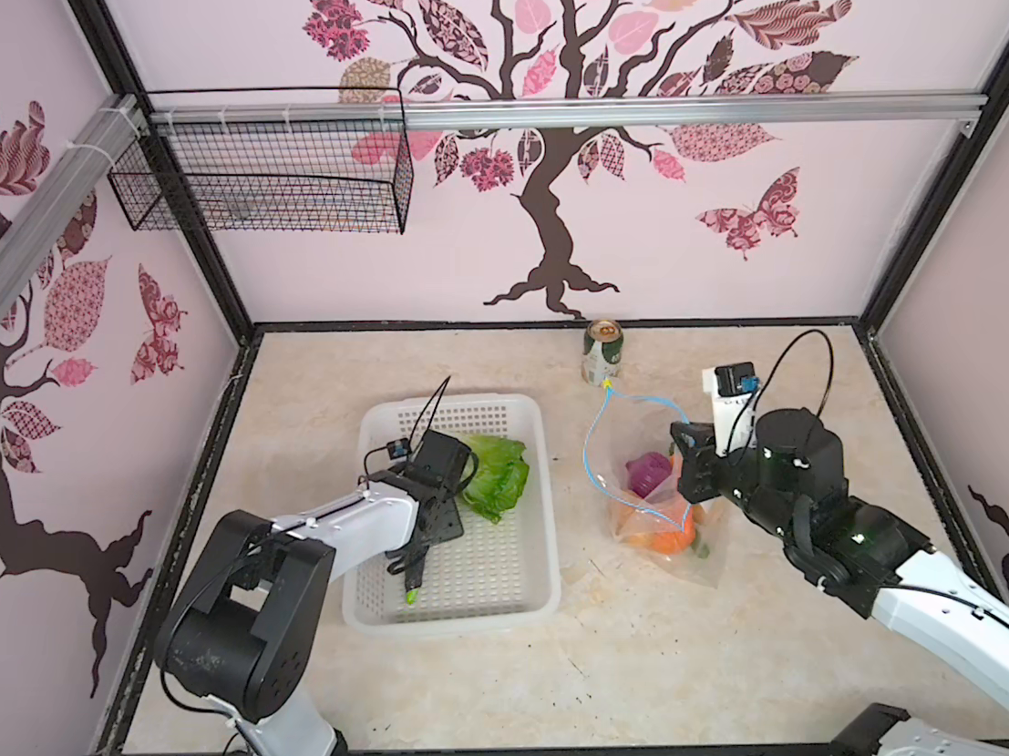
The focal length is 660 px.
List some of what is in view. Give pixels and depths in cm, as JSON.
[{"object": "green beverage can", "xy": [608, 332], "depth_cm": 107.5}]
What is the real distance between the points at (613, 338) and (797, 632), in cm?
49.9
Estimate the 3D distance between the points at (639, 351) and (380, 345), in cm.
47.7
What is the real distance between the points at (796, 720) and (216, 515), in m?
0.853
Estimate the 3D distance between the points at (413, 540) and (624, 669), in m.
0.352
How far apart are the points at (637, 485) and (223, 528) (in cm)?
57.1
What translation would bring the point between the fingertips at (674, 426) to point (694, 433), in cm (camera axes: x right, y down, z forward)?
0.9, 0.3, -6.4
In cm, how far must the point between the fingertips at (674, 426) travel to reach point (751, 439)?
10.6
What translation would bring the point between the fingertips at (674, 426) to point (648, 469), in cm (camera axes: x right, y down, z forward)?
-0.4, 6.9, 14.7
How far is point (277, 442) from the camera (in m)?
1.089
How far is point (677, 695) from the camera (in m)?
0.831
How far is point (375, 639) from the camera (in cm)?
88.2
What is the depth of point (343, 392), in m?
1.143
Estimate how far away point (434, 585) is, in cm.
92.1
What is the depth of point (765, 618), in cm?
89.5
